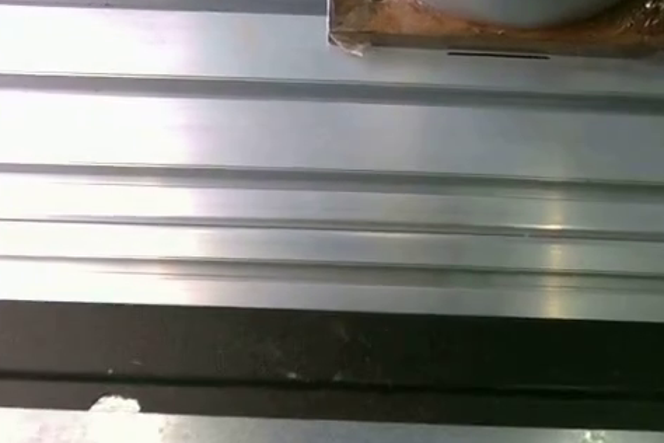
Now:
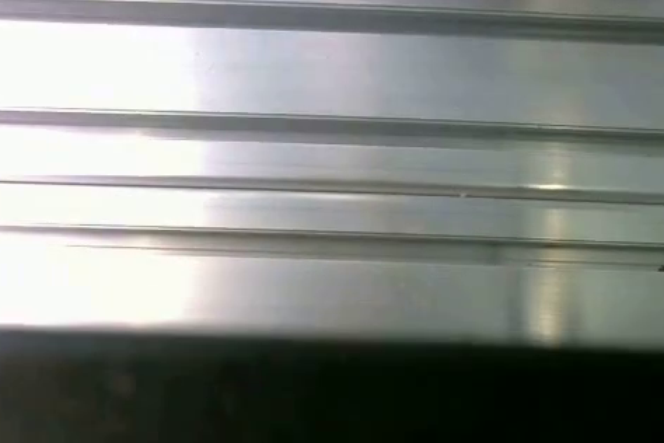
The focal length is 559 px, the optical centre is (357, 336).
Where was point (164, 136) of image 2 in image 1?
[288, 188]
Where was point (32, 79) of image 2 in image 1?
[184, 142]
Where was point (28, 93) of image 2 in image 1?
[180, 153]
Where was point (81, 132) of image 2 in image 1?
[222, 184]
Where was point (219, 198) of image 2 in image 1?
[332, 237]
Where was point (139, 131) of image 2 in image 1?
[268, 183]
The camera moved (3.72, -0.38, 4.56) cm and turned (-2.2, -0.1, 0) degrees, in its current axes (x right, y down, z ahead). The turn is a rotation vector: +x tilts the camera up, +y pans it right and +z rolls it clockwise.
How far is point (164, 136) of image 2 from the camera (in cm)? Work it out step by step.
Same point in image 1: (288, 188)
Lens distortion: small
Corrected for the turn = (288, 188) rotated by (2.2, 0.1, 0) degrees = (288, 165)
Shift in x = 288 − 164 = 124 px
Pixels from centre = 288 − 357 = -69 px
Depth = (focal length × move right − pixels from centre × move ahead) ÷ shift = (559 × 3.72 − (-69) × 4.56) ÷ 124 = (2079.48 − (-314.64)) ÷ 124 = 2394.12 ÷ 124 = 19.3 cm
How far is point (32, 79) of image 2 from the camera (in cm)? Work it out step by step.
Same point in image 1: (184, 142)
Lens distortion: small
Corrected for the turn = (184, 142) rotated by (2.2, 0.1, 0) degrees = (183, 118)
Shift in x = 183 − 32 = 151 px
Pixels from centre = 183 − 357 = -174 px
Depth = (focal length × move right − pixels from centre × move ahead) ÷ shift = (559 × 3.72 − (-174) × 4.56) ÷ 151 = (2079.48 − (-793.44)) ÷ 151 = 2872.92 ÷ 151 = 19.0 cm
